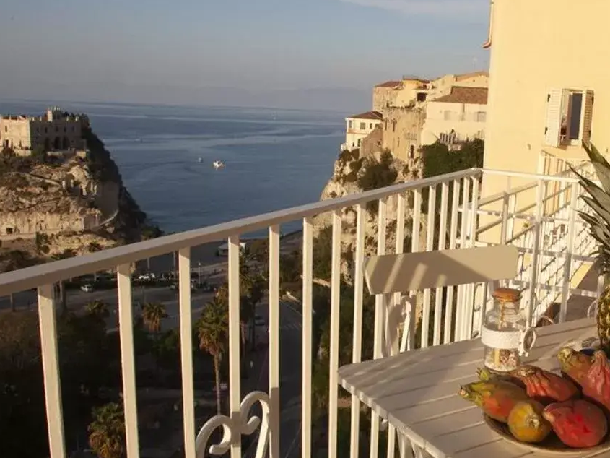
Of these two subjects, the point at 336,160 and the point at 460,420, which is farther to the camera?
the point at 336,160

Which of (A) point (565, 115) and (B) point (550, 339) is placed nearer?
(B) point (550, 339)

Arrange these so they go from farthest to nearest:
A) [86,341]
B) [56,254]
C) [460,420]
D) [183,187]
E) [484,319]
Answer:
[183,187] > [56,254] > [86,341] > [484,319] > [460,420]

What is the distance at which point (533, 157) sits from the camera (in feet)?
37.0

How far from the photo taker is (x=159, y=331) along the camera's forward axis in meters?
27.2

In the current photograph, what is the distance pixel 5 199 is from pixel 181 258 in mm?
49736

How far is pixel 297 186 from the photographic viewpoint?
252 feet

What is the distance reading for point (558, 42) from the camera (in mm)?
10745

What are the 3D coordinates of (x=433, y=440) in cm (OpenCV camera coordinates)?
(26, 42, 123)

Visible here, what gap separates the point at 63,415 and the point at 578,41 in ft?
37.3

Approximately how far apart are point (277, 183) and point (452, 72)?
39952mm

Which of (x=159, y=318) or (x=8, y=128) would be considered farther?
(x=8, y=128)

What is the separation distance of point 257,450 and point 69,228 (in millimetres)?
47512

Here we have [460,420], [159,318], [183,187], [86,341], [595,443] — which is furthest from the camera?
[183,187]

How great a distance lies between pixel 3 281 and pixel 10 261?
3836 centimetres

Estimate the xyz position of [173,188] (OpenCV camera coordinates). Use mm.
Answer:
(-14034, -4575, 77747)

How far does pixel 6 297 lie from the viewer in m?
1.12

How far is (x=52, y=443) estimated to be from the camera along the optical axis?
115 cm

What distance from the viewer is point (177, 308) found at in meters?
1.45

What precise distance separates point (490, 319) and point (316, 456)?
26.8 metres

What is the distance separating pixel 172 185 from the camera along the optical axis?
262ft

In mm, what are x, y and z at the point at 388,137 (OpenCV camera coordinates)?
(6131, -6469, 45152)

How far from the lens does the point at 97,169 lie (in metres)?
51.1
